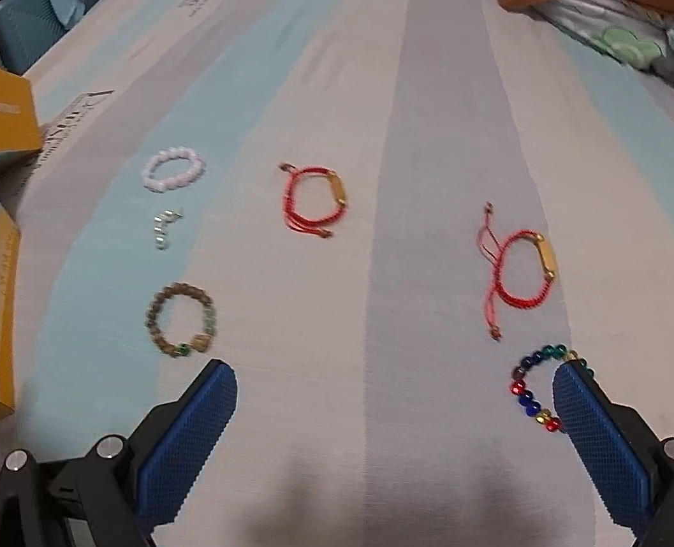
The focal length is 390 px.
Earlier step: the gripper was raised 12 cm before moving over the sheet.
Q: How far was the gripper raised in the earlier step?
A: The gripper was raised 12 cm.
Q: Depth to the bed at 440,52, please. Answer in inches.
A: It's 20.3 in away.
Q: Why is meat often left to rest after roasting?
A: To help it keep its juices
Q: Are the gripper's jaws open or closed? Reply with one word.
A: Open
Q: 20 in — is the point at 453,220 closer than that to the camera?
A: Yes.
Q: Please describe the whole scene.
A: Several bracelets and a small strand of pearl-like beads are spread out on a striped sheet in pale blue, grey and cream. Two dark gripper fingers with blue pads reach in from the bottom, and something yellow shows at the left edge.
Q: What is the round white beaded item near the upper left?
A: A white beaded bracelet
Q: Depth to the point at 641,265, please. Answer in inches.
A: Looks like 10.7 in.
